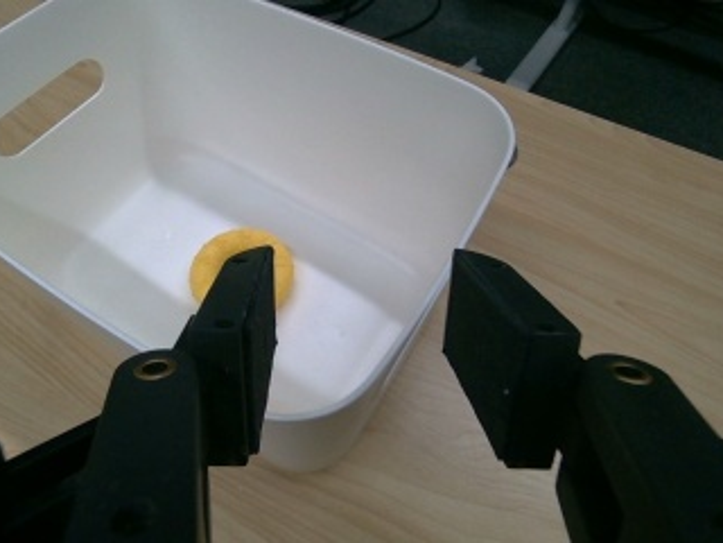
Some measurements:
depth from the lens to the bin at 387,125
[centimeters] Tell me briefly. Looks like 28.4 centimetres.
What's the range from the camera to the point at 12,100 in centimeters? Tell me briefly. About 25.7 centimetres.
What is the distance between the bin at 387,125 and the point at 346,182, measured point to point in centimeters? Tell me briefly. 6.4 centimetres or so.
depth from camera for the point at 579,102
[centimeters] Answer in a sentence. That's 137.5 centimetres.
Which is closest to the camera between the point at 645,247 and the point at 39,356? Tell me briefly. Looks like the point at 39,356.
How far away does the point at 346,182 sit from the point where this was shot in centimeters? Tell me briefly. Somewhere near 33.9 centimetres.
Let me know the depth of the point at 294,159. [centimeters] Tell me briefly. About 35.1 centimetres from the camera.
